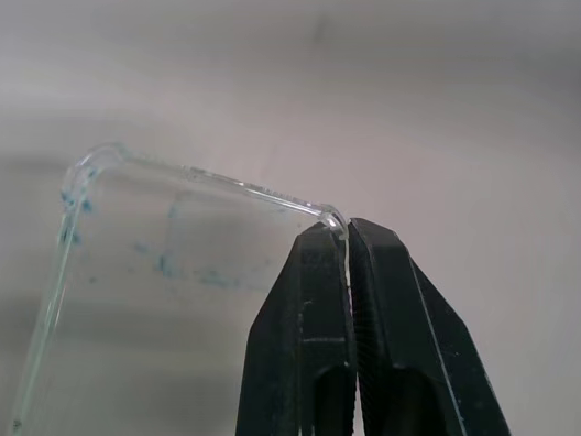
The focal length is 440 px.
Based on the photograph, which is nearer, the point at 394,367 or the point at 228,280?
the point at 394,367

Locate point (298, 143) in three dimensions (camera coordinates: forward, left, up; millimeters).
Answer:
(144, -3, 25)

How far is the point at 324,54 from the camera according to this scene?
15.5 centimetres

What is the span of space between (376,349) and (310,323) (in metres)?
0.010

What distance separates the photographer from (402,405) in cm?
6.0

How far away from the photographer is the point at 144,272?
11.5 cm

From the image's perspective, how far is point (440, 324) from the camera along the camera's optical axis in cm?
6.4

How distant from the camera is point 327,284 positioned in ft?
0.229

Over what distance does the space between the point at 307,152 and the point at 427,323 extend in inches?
3.51

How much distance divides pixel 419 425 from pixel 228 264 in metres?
0.073

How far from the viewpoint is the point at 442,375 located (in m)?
0.058

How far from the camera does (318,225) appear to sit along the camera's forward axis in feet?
0.298

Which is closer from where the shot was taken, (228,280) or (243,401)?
(243,401)

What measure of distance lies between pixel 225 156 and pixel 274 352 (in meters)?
0.087

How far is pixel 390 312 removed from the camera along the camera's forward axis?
0.065 meters

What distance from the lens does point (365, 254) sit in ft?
0.248

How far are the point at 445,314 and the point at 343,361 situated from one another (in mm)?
18

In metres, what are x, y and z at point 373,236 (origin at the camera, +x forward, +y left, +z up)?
(0.080, -0.015, -0.003)

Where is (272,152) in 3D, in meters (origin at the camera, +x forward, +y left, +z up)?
(0.141, 0.006, 0.021)

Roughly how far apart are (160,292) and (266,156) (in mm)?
54
